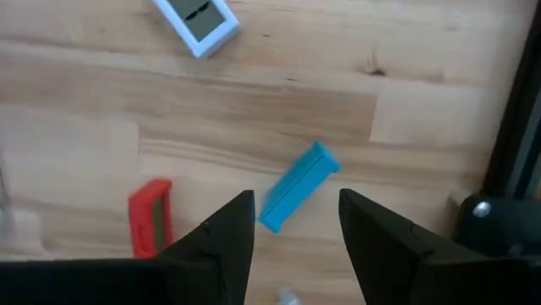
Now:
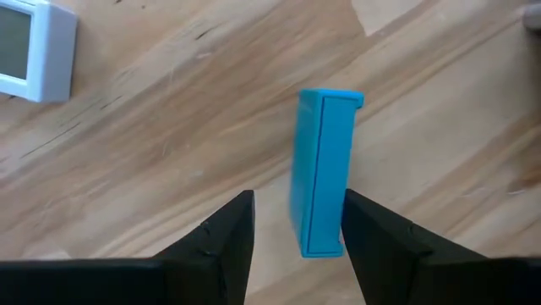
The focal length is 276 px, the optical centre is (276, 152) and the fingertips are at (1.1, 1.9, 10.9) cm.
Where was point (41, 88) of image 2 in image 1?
[203, 52]
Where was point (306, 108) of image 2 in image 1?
[312, 152]
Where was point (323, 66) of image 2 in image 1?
[335, 138]
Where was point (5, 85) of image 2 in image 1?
[186, 36]
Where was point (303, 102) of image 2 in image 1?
[313, 148]
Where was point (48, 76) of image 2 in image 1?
[209, 49]
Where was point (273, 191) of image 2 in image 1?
[267, 179]
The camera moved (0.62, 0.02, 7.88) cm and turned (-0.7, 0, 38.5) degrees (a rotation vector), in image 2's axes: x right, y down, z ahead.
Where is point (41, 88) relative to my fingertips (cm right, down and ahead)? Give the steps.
In image 1: (203, 52)
Lens distortion: small
Without the rotation = (203, 52) rotated by (0.7, 0, -38.5) degrees = (155, 116)
Shift in x = 155 - 41 = 114 px
Pixels from centre = 155 - 276 = -121 px
Depth = (focal length · move right - pixels from centre · move ahead) / shift = (276 · 0.62 - (-121) · 7.88) / 114 = (171.12 - (-953.48)) / 114 = 1124.6 / 114 = 9.9 cm
Right of the camera = (x - centre x) · depth / focal length = (41 - 276) · 9.9 / 276 = -8.4 cm
Down from the camera = (y - centre y) · depth / focal length = (88 - 152) · 9.9 / 276 = -2.3 cm
Offset = (right, down, depth) - fingertips = (-8.4, -2.3, 9.9) - (1.1, 1.9, 10.9) = (-9.5, -4.2, -1.0) cm
Is that point where the fingertips would close? no
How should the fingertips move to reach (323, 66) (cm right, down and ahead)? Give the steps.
In image 1: (335, 138)
Lens distortion: small
Without the rotation = (335, 138) rotated by (0.7, 0, -38.5) degrees = (312, 101)
Shift in y = 101 - 66 = 35 px
Pixels from centre = 101 - 152 = -51 px
Depth = (focal length · move down - pixels from centre · move ahead) / shift = (276 · 0.02 - (-51) · 7.88) / 35 = (5.52 - (-401.88)) / 35 = 407.4 / 35 = 11.6 cm
Right of the camera = (x - centre x) · depth / focal length = (323 - 276) · 11.6 / 276 = 2.0 cm
Down from the camera = (y - centre y) · depth / focal length = (66 - 152) · 11.6 / 276 = -3.6 cm
Offset = (right, down, depth) - fingertips = (2.0, -3.6, 11.6) - (1.1, 1.9, 10.9) = (0.9, -5.5, 0.7) cm
Is that point where the fingertips would close? no
